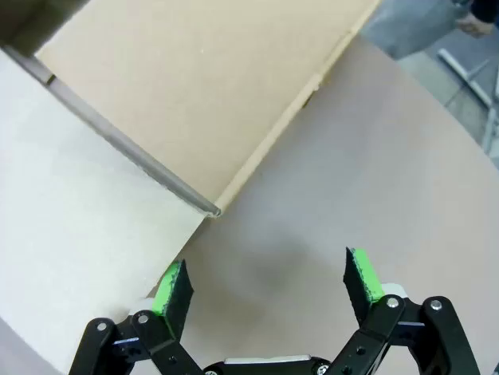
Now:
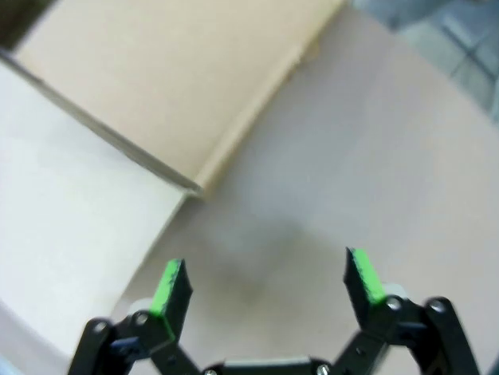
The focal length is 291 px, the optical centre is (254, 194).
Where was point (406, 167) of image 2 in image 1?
[408, 197]
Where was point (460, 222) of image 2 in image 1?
[458, 250]
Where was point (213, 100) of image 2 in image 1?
[237, 122]
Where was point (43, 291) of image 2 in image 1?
[45, 308]
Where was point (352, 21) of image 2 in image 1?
[361, 52]
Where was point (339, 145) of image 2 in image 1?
[345, 174]
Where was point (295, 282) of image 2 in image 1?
[297, 309]
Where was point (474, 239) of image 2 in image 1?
[471, 267]
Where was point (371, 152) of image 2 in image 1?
[376, 182]
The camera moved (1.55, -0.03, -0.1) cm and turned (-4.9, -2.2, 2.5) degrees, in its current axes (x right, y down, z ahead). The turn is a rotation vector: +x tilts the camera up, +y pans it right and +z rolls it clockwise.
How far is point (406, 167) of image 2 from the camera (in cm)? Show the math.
In image 1: (408, 197)
Lens distortion: too large to triangulate
Depth ≈ 26.5 cm
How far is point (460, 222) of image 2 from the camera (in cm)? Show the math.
In image 1: (458, 250)
Lens distortion: too large to triangulate
Depth ≈ 26.8 cm
